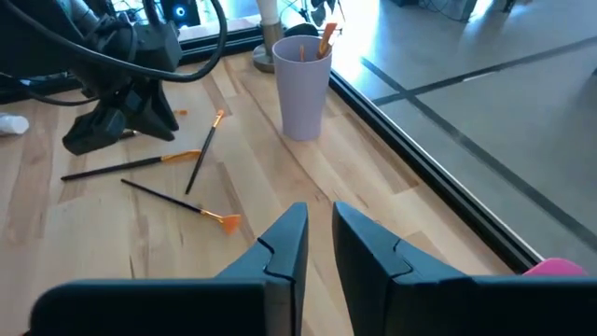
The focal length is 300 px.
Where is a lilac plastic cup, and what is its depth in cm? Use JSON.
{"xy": [301, 76], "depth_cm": 36.9}
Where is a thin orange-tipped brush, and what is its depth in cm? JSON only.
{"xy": [229, 220], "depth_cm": 35.5}
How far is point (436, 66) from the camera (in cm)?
230.3
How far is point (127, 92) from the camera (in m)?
0.308
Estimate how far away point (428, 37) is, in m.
2.648
